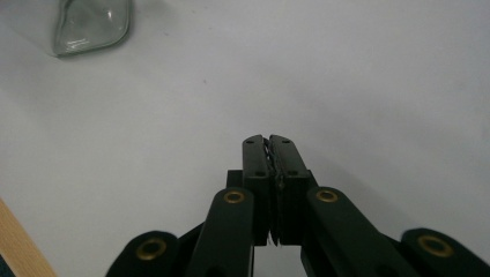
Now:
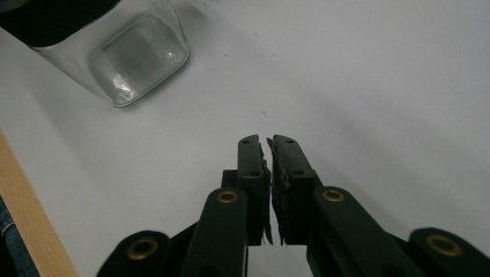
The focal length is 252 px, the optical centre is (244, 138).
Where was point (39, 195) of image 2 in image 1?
out of view
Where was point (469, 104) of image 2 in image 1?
[386, 51]
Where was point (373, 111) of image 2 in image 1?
[303, 68]
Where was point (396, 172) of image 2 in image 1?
[327, 119]
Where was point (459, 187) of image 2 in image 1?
[381, 124]
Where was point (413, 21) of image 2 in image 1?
out of view
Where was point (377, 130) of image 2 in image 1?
[307, 85]
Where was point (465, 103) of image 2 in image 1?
[382, 51]
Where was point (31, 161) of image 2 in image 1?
out of view
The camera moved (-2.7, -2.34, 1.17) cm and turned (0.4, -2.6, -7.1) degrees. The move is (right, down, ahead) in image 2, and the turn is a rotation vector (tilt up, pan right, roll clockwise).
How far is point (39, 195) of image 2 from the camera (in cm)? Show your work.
Same point in image 1: out of view, so can't triangulate
Depth: about 16.5 cm
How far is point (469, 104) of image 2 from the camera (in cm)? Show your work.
Same point in image 1: (386, 51)
Lens distortion: small
Corrected for the turn = (386, 51) rotated by (-0.4, 2.6, 7.1) degrees = (411, 70)
Parallax in x = 411 - 469 = -58 px
Pixels from centre = 411 - 244 = 167 px
Depth = (focal length * move right - pixels from centre * move ahead) / parallax = (252 * (-2.7) - 167 * 1.17) / (-58) = (-680.4 - 195.39) / (-58) = -875.79 / (-58) = 15.1 cm
